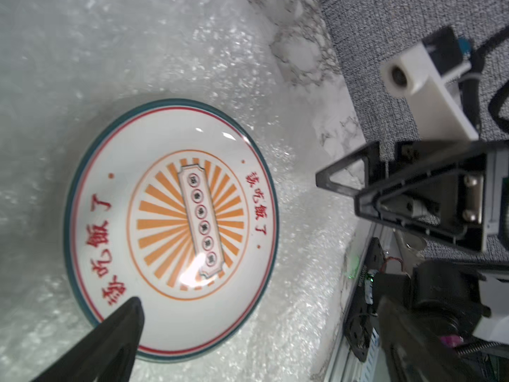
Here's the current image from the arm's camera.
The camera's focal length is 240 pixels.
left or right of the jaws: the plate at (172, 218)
left
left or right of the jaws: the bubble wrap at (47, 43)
left
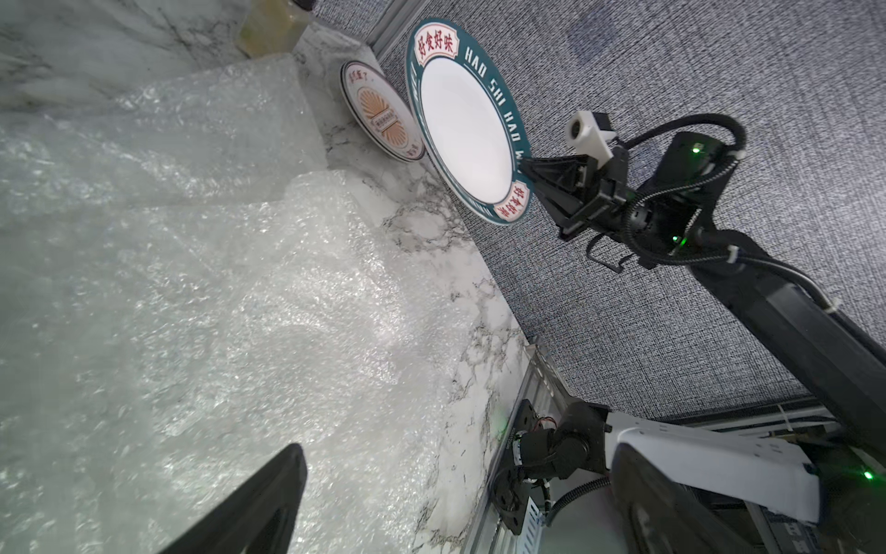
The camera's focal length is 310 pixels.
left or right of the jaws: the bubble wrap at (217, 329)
left
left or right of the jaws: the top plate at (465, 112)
right
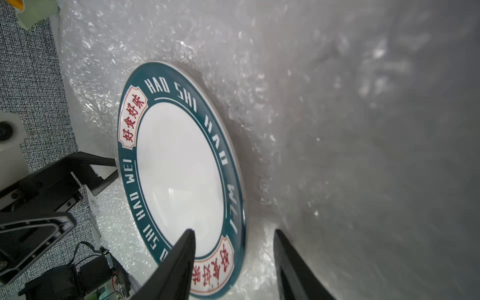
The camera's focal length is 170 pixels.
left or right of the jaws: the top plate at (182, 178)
left
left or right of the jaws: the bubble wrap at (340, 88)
right
